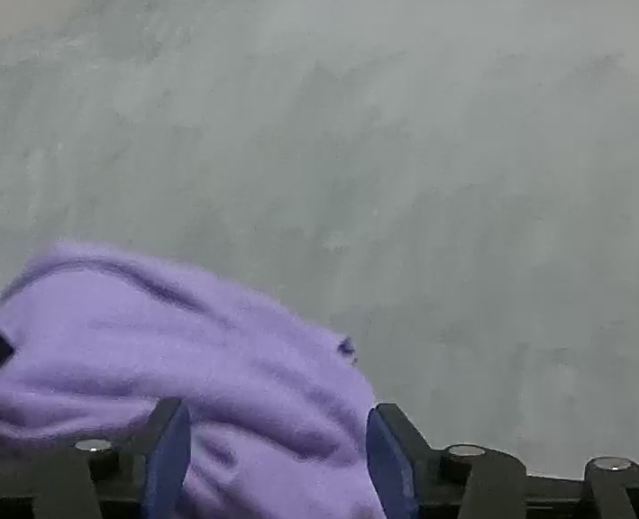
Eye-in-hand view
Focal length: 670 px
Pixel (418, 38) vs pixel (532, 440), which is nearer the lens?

Pixel (532, 440) is nearer.

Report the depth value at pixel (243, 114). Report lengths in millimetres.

That's 510 millimetres.

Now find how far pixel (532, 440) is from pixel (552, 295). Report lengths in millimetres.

Estimated: 92 millimetres.

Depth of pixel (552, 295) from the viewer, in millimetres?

311 millimetres, roughly.

